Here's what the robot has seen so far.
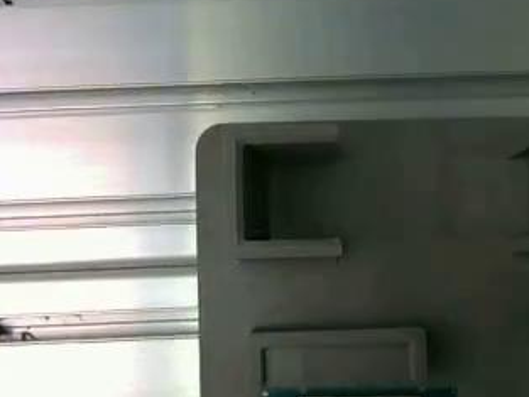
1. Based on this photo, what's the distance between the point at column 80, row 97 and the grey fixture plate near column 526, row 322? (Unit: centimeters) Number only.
17.5
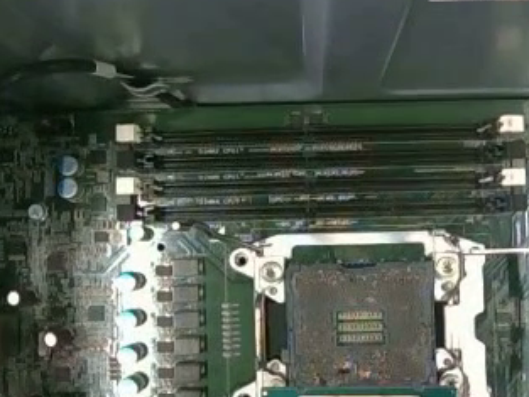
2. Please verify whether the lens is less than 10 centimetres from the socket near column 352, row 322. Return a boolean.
False
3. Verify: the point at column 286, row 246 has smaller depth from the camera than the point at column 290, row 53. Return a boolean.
False
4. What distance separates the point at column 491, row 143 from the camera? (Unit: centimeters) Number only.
26.0
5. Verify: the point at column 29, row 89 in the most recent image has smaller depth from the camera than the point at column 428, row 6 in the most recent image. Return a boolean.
False
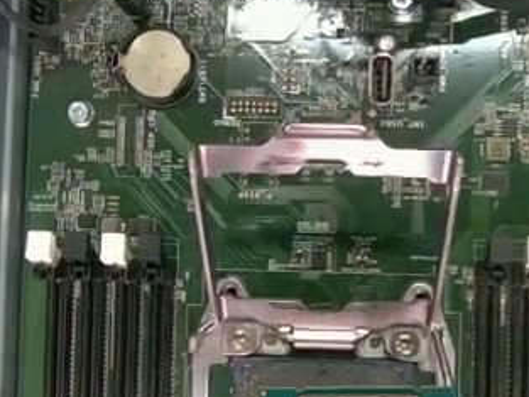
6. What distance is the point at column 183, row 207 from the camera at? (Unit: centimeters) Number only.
20.2
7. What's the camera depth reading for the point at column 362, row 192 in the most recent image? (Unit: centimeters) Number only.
19.7
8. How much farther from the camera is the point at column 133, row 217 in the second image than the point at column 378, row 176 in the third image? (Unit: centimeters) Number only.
6.7
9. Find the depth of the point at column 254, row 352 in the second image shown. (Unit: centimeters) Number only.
26.8
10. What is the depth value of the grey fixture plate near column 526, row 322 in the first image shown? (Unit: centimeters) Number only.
22.1
